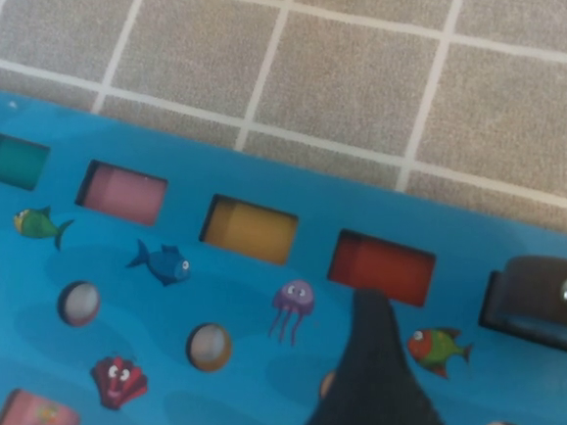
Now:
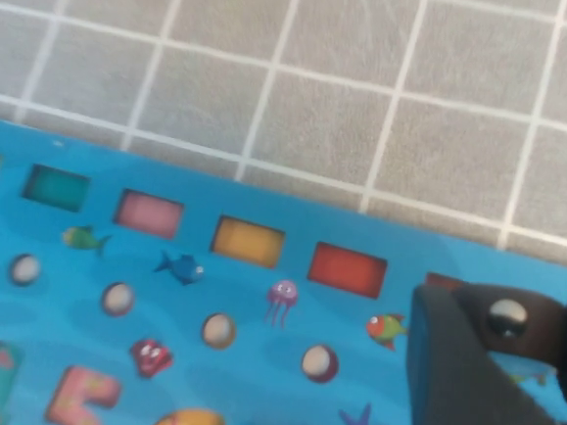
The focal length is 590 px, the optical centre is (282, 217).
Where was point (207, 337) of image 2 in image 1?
[193, 355]
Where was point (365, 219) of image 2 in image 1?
[404, 200]
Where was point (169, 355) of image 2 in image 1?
[144, 379]
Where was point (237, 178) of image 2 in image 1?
[237, 148]
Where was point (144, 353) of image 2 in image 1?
[111, 375]
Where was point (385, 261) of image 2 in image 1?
[432, 257]
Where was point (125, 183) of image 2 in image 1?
[94, 154]
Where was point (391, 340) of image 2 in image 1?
[442, 364]
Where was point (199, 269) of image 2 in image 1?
[185, 265]
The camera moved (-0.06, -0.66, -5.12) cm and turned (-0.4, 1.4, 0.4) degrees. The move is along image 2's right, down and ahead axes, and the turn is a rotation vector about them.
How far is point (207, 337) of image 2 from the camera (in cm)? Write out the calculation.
Match in image 1: (193, 355)
Lens distortion: small
Without the rotation = (193, 355) rotated by (0.4, -1.4, -0.4) degrees = (179, 352)
Shift in x = 179 - 207 = -28 px
Pixels from centre = 179 - 282 = -103 px
Depth = (focal length * move right - pixels from centre * move ahead) / shift = (590 * (-0.06) - (-103) * (-5.12)) / (-28) = (-35.4 - 527.36) / (-28) = -562.76 / (-28) = 20.1 cm
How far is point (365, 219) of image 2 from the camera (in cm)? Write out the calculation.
Match in image 1: (404, 200)
Lens distortion: small
Without the rotation = (404, 200) rotated by (0.4, -1.4, -0.4) degrees = (389, 195)
Shift in x = 389 - 365 = 24 px
Pixels from centre = 389 - 282 = 107 px
Depth = (focal length * move right - pixels from centre * move ahead) / shift = (590 * (-0.06) - 107 * (-5.12)) / 24 = (-35.4 - (-547.84)) / 24 = 512.44 / 24 = 21.4 cm
